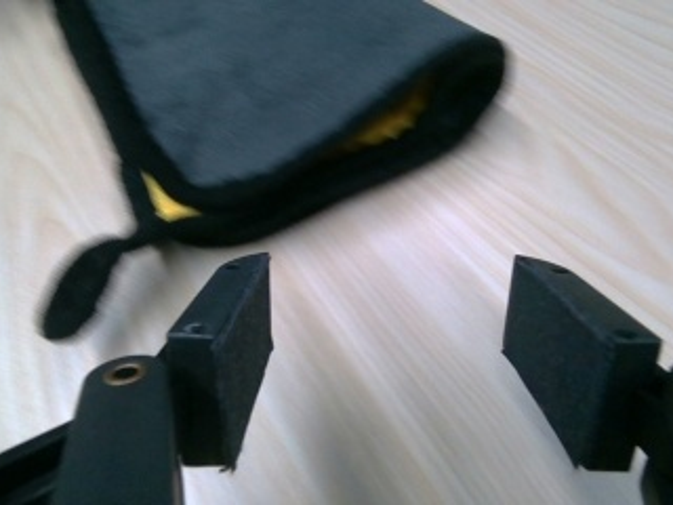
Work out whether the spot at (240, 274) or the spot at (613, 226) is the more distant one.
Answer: the spot at (613, 226)
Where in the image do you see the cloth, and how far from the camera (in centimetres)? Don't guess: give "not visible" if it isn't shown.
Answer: (268, 95), 19 cm
